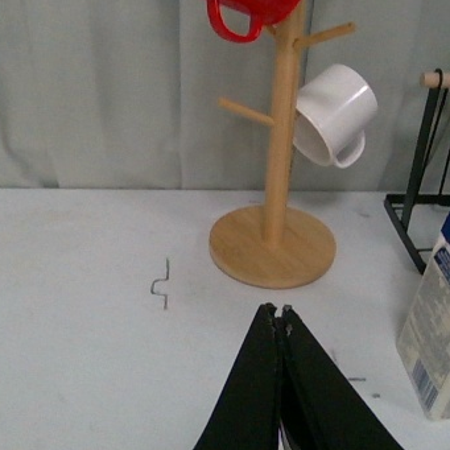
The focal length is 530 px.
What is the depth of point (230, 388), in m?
0.075
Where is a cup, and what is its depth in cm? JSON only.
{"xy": [337, 104], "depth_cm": 44.8}
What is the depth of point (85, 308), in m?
0.457
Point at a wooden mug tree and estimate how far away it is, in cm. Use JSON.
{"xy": [272, 246], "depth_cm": 51.0}
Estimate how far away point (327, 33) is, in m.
0.381
